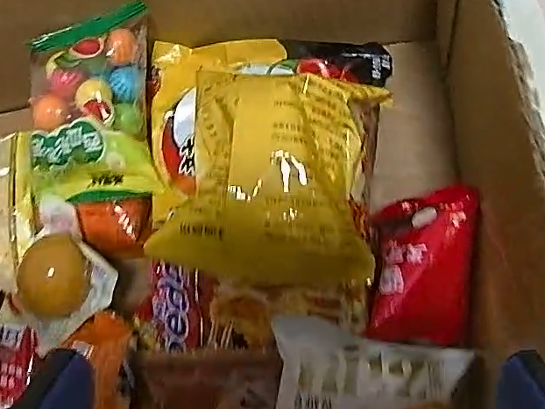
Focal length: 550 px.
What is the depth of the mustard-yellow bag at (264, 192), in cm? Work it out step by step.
Physical span ≈ 7.5 cm
Endpoints: (257, 284), (275, 76)
Apparent span = √((275 − 257)² + (284 − 76)²) = 209 px
Depth = focal length × physical span ÷ apparent span = 550 × 7.5 ÷ 209 = 19.7 cm
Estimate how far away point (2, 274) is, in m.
0.22
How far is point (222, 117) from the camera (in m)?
0.20
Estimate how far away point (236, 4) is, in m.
0.23
